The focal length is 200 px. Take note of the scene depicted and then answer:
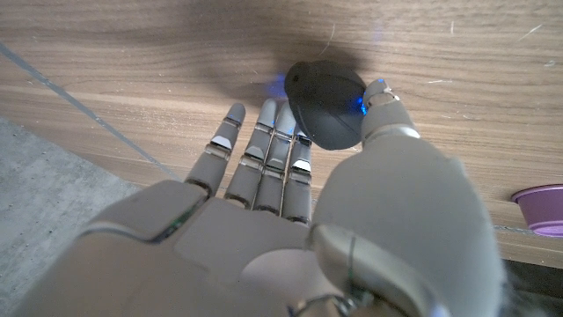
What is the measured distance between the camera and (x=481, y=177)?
0.233 metres

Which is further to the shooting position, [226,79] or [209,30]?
[226,79]

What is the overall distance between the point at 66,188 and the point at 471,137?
0.706 m

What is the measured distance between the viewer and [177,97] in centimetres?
20.6

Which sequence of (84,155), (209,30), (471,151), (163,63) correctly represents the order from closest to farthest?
(209,30) < (163,63) < (471,151) < (84,155)

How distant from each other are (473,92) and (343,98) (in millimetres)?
106

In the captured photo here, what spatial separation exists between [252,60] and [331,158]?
149 mm

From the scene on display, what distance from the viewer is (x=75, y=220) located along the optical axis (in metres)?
0.454

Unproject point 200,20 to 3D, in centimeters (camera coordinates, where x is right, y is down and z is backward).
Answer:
(-5.8, -9.1, -13.4)

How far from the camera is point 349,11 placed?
11.4cm

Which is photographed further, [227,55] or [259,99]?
[259,99]

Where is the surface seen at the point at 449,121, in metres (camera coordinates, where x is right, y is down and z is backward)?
(0.142, -0.035, -0.169)

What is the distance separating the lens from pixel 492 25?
108 millimetres

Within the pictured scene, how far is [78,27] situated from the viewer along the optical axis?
0.155 m

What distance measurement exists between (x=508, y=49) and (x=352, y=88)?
9.5cm

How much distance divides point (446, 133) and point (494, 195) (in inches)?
6.50

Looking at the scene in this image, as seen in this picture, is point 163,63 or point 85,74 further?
point 85,74

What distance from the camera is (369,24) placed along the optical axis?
118mm

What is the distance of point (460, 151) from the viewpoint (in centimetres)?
20.0

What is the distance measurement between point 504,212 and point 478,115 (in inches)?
10.01

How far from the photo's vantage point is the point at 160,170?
421mm

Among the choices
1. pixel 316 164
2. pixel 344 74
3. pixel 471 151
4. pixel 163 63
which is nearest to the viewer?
pixel 344 74

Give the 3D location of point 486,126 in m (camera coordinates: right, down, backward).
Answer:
(0.172, -0.031, -0.167)
